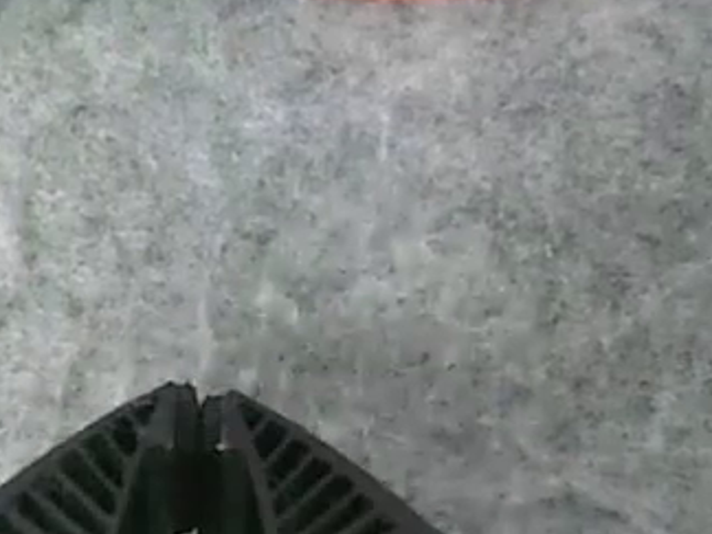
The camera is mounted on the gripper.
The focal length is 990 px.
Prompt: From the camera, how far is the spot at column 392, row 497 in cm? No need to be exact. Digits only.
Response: 11

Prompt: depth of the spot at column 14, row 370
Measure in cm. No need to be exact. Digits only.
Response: 13

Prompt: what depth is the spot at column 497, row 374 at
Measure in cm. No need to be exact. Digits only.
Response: 14

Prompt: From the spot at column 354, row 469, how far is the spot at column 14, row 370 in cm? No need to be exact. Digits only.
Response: 5

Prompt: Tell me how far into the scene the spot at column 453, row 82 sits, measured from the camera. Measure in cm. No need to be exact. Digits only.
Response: 14

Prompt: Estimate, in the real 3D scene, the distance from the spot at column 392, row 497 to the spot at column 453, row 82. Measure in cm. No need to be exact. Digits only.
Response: 6

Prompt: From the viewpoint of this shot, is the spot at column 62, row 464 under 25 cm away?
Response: Yes.

